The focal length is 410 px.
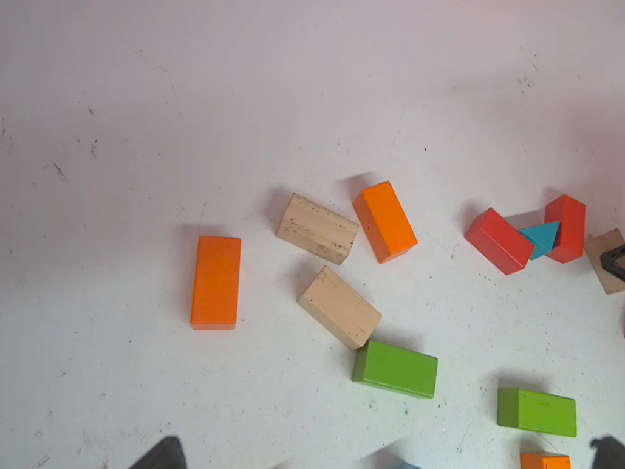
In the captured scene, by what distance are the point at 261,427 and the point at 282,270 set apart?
0.110 metres

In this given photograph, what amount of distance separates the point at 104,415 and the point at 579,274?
438 mm

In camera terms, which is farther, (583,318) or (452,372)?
(583,318)

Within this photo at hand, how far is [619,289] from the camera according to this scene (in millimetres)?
375

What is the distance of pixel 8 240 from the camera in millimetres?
319

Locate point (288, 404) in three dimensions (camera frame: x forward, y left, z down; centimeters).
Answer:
(31.4, 1.4, 11.9)

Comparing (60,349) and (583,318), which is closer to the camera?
(60,349)

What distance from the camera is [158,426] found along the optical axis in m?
0.297

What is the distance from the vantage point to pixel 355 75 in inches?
16.64

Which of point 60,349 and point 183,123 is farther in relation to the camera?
point 183,123

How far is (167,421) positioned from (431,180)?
0.966 feet

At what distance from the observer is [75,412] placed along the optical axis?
0.962ft

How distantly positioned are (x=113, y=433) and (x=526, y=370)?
33.1 centimetres

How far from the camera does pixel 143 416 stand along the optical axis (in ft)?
0.978

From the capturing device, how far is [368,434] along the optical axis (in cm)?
31.7

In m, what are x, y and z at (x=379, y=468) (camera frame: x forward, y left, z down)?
(0.310, -0.054, 0.168)

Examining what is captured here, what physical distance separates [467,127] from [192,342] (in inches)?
13.26

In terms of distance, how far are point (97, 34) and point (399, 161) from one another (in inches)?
11.15

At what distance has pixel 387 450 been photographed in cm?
31.5

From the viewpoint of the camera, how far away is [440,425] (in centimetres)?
32.7

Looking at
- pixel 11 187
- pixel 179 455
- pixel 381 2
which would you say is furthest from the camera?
pixel 381 2

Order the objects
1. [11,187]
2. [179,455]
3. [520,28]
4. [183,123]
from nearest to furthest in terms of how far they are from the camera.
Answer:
[179,455]
[11,187]
[183,123]
[520,28]

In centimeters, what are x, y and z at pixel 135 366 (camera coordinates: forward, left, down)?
(30.6, 11.7, 8.4)
